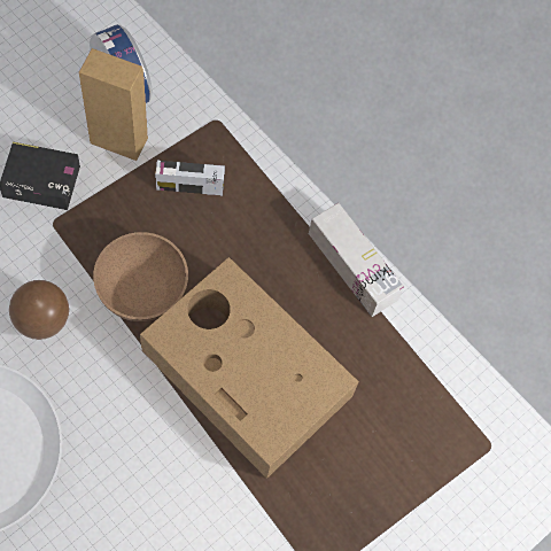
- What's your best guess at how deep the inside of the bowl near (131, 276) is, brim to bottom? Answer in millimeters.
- 32 mm
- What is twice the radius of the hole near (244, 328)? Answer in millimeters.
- 19 mm
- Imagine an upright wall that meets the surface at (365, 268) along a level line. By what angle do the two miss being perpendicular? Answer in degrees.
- 0°
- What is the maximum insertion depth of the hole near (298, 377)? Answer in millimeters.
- 4 mm
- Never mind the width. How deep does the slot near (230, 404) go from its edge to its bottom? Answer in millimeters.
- 6 mm
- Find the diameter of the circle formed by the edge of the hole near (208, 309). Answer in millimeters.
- 40 mm
